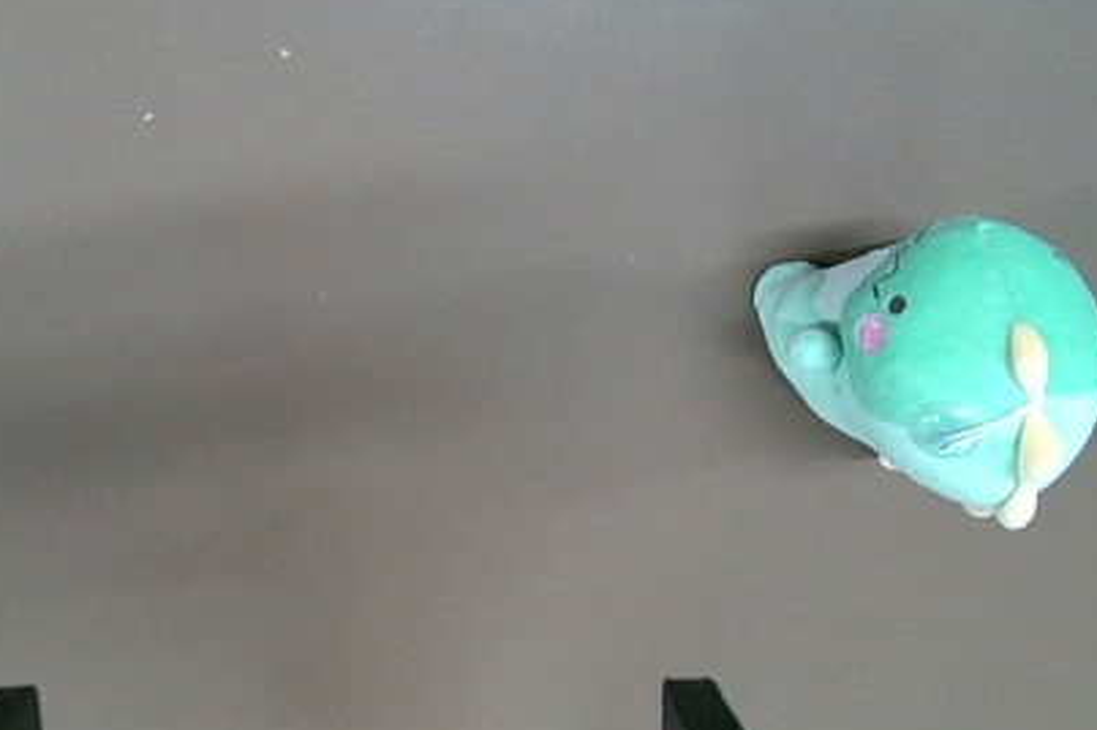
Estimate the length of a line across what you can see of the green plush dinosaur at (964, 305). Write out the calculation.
True span: about 11.1 cm
Edges: (863, 443), (1020, 230)
Span in the image = sqrt((1020 - 863)^2 + (443 - 230)^2) = 265 px
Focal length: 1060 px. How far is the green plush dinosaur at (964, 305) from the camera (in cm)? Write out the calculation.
Distance from the camera = focal length * true span / span in the image = 1060 * 11.1 / 265 = 44.4 cm
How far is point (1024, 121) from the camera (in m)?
0.56
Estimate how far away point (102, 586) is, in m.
0.65
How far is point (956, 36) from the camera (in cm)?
54.6
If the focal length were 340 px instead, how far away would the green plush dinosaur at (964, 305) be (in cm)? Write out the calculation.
Distance from the camera = focal length * true span / span in the image = 340 * 11.1 / 265 = 14.2 cm
